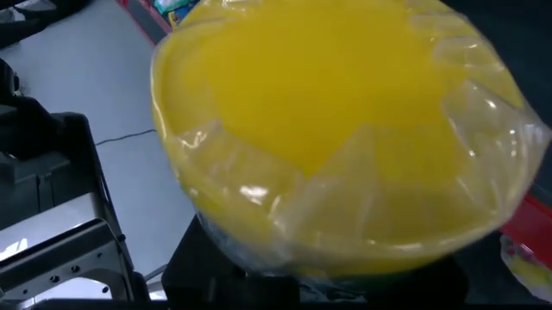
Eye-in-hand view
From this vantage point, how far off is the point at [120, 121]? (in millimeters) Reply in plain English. From the viewpoint of this photo, the point at [120, 121] is 1648 millimeters away.
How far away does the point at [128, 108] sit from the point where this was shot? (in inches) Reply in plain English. The range from the camera to the point at [128, 108] is 67 inches.
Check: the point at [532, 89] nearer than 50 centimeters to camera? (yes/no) Yes
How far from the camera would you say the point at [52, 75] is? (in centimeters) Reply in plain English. The depth of the point at [52, 75] is 203 centimeters.
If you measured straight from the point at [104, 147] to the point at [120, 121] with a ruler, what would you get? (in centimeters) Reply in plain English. A straight line from the point at [104, 147] to the point at [120, 121] would be 17 centimeters long.
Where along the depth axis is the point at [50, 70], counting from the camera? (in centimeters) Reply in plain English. From where the picture was taken, the point at [50, 70] is about 207 centimeters away.
